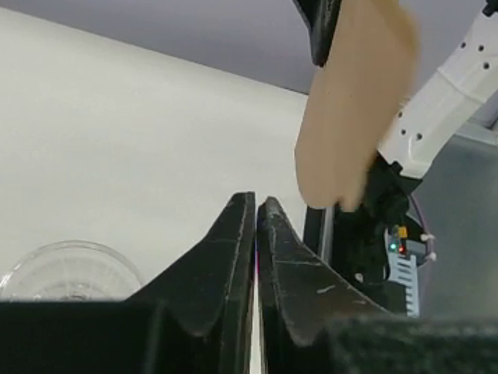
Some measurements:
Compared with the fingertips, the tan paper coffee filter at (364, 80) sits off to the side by 29 mm to the right.
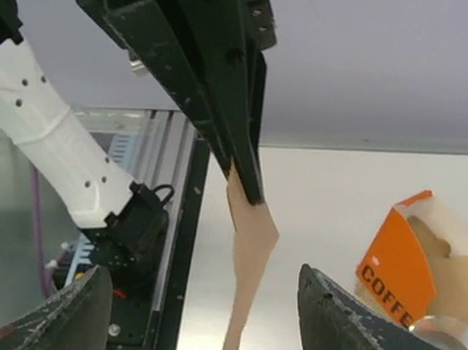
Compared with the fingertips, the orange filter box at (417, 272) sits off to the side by 213 mm to the right.
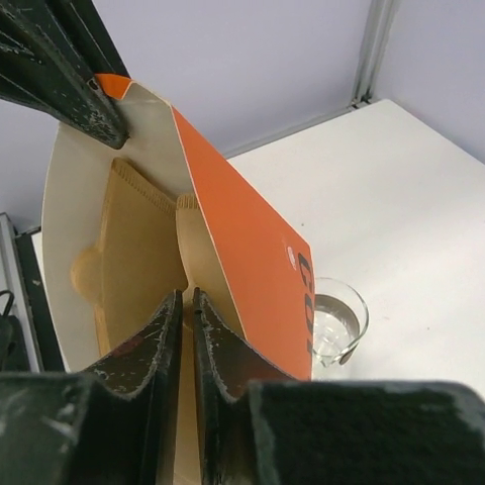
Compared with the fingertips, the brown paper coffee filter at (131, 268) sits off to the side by 23 mm to the left.
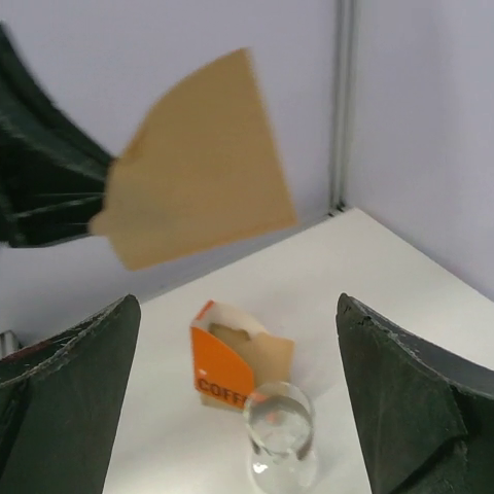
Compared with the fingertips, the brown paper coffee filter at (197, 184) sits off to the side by 23 mm to the left.
